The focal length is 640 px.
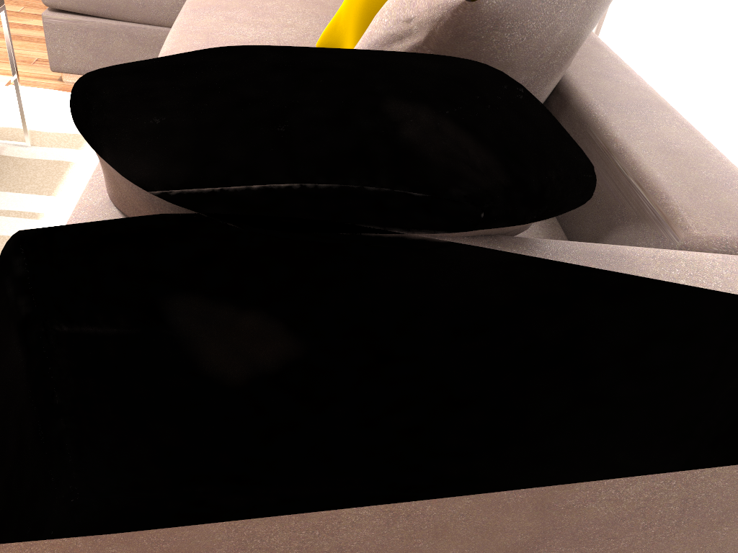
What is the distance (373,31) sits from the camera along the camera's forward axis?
3.68 feet

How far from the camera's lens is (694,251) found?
988 mm

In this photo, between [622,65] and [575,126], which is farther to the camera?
[622,65]

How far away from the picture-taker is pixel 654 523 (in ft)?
3.11

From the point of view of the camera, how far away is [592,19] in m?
1.21

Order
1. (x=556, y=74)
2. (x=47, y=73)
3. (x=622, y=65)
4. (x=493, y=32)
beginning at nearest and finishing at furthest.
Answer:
(x=493, y=32) → (x=556, y=74) → (x=622, y=65) → (x=47, y=73)

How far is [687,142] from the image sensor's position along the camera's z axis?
127 centimetres

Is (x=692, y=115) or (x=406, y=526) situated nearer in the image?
(x=406, y=526)

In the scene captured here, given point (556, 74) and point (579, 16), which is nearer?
point (579, 16)

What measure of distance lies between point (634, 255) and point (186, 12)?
1.73 metres

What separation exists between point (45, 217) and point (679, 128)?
1804mm

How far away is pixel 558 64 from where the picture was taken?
1.26 metres

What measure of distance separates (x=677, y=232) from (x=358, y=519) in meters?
0.66

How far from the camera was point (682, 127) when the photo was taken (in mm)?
1336

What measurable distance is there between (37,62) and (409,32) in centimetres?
252

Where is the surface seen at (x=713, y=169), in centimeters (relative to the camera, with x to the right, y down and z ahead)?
(64, -20, 119)

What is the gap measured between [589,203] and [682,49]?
898 mm

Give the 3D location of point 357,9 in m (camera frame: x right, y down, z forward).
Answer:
(-0.03, -0.67, 1.60)

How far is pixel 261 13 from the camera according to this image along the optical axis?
6.88 feet

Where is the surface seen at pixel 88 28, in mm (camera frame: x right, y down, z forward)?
(-1160, -1026, 2641)

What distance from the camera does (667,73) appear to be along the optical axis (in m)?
1.92

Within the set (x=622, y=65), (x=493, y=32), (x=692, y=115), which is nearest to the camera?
(x=493, y=32)

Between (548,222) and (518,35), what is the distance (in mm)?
435
